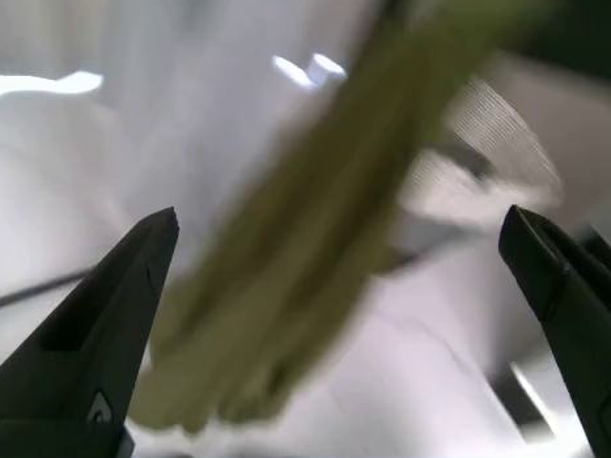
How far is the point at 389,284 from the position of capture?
1.179 metres

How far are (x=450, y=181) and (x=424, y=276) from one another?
1.615 feet

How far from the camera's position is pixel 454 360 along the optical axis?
111.9cm

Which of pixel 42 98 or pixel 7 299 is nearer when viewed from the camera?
pixel 7 299

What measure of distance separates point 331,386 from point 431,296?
421mm

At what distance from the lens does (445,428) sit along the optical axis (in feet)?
3.290

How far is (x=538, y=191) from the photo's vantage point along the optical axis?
3.137ft

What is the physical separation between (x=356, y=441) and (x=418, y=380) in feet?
0.766

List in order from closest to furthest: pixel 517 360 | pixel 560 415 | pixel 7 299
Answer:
pixel 7 299, pixel 560 415, pixel 517 360

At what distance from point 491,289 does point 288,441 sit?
79.4cm

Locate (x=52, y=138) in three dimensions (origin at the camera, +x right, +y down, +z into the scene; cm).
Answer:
(-63.5, -22.9, 105.9)

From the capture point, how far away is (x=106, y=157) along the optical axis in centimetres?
108.0

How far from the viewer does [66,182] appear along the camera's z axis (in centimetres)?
100.4

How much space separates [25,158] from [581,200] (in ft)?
5.292

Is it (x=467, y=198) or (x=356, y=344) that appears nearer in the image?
(x=467, y=198)

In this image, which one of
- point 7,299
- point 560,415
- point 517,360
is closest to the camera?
point 7,299

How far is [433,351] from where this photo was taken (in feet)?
3.646

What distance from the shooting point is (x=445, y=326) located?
1.167m

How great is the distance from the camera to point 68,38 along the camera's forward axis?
3.495ft

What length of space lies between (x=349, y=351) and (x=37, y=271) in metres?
0.712

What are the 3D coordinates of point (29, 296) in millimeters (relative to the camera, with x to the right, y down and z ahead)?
(-549, 134, 835)

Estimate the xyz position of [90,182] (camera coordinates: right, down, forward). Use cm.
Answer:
(-52.2, -11.3, 102.7)

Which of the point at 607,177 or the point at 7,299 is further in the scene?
the point at 607,177
